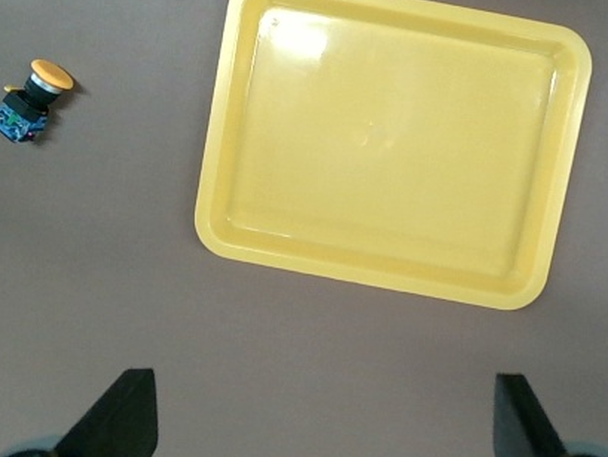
Sideways and up-down adjustment to point the claw at the yellow tray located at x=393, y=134? Tell me briefly.
Go 3.7 centimeters right and 5.3 centimeters up.

How much reach is still needed along the approach axis to get level with the yellow tray? Tell me briefly.
Close to 39.9 centimeters.

